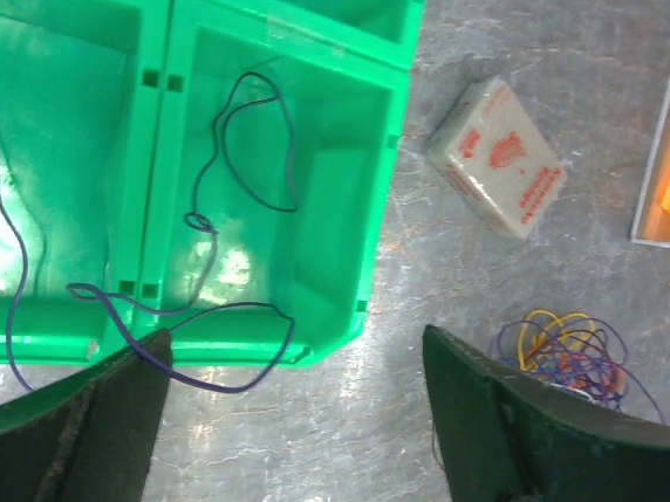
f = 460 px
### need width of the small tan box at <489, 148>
7.2 centimeters

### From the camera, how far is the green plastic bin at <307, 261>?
29.7 centimeters

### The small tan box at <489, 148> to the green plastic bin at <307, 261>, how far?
15.8 centimeters

